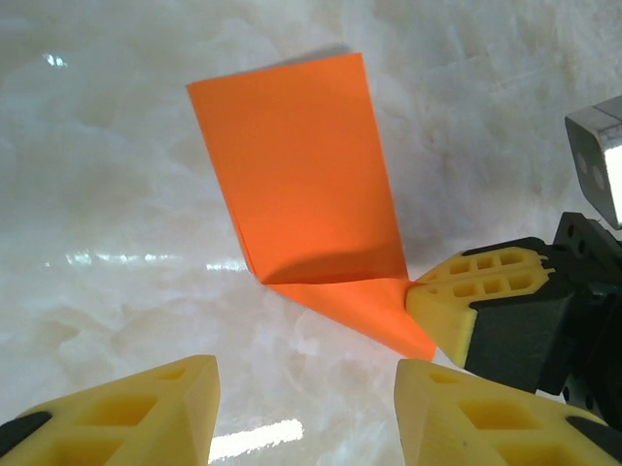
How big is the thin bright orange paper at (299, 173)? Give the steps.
Actual span ≈ 13.1 cm
Edges: (273, 68), (338, 322)
Apparent span = √((338 − 273)² + (322 − 68)²) = 262 px
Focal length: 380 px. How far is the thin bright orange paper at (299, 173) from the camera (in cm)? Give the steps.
Depth = focal length × actual span ÷ apparent span = 380 × 13.1 ÷ 262 = 19.0 cm
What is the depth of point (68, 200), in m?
0.138
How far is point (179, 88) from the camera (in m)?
0.159
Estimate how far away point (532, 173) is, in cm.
32.9
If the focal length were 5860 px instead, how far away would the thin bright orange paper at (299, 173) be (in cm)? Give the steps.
Depth = focal length × actual span ÷ apparent span = 5860 × 13.1 ÷ 262 = 293.0 cm
